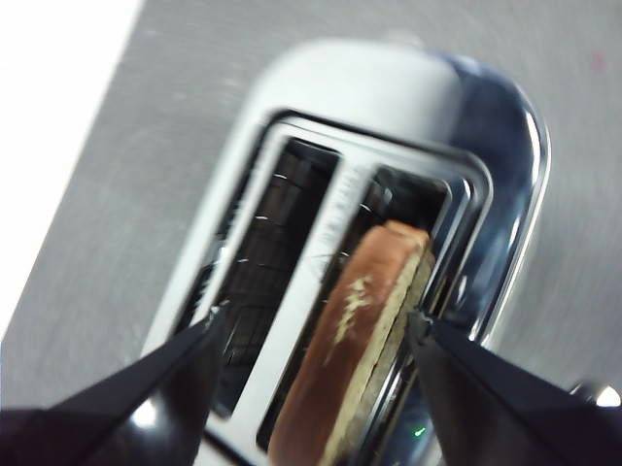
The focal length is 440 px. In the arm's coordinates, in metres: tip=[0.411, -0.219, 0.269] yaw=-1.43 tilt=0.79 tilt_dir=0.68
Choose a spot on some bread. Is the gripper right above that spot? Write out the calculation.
Bread: pixel (351, 353)
Spot straight below the gripper: (346, 327)
Offset right in the image ≈ 0.001 m
Offset up in the image ≈ -0.008 m
Image right, in the arm's axes = (cos(yaw), sin(yaw)) = (cos(-1.43), sin(-1.43)) = (0.140, -0.990)
Image up, in the arm's axes = (-sin(yaw), cos(yaw)) = (0.990, 0.140)
Move = offset right × image right + offset up × image up = 0.001 × (0.140, -0.990) + (-0.008) × (0.990, 0.140) = (-0.008, -0.002) m
New position = tip + move = (0.411, -0.219) + (-0.008, -0.002) = (0.403, -0.221) m
Distance to move = √((-0.008)² + (-0.002)²) = 0.008 m
Lined up (within 0.02 m)? 0.008 < 0.02, so yes
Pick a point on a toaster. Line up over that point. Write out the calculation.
Toaster: pixel (357, 135)
Spot straight below the gripper: (346, 327)
Offset right in the image ≈ -0.009 m (as if seen from straight overhead; perspective puts the point's pixel right of the landing spot)
Offset up in the image ≈ 0.095 m
Image right, in the arm's axes = (cos(yaw), sin(yaw)) = (cos(-1.43), sin(-1.43)) = (0.140, -0.990)
Image up, in the arm's axes = (-sin(yaw), cos(yaw)) = (0.990, 0.140)
Move = offset right × image right + offset up × image up = -0.009 × (0.140, -0.990) + 0.095 × (0.990, 0.140) = (0.093, 0.022) m
New position = tip + move = (0.411, -0.219) + (0.093, 0.022) = (0.504, -0.197) m
Distance to move = √(0.093² + 0.022²) = 0.096 m
Lined up already (within 0.02 m)? 0.096 ≥ 0.02, so no
